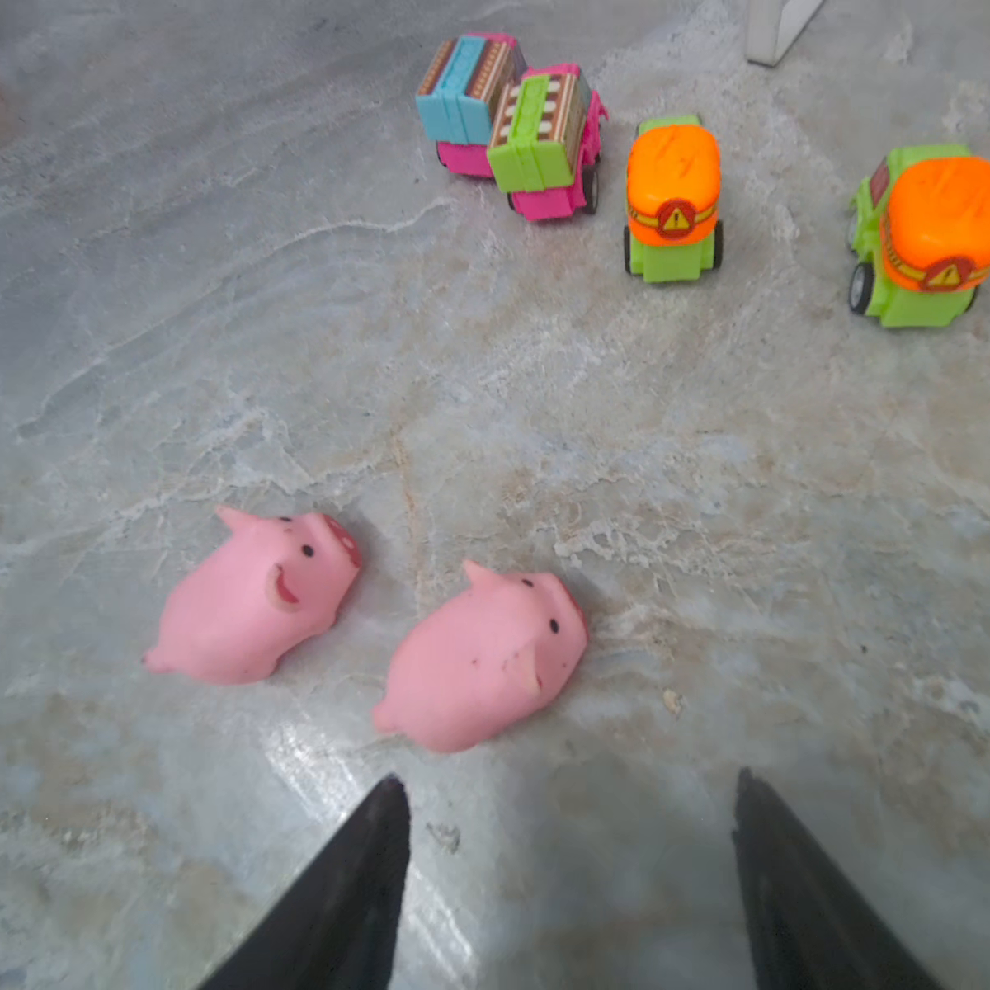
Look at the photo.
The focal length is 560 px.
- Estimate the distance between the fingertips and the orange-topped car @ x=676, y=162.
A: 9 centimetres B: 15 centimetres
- B
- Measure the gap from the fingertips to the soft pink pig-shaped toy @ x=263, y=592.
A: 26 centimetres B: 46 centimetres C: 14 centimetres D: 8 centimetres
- D
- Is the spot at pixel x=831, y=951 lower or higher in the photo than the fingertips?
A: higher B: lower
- B
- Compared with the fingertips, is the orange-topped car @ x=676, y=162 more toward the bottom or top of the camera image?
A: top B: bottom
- A
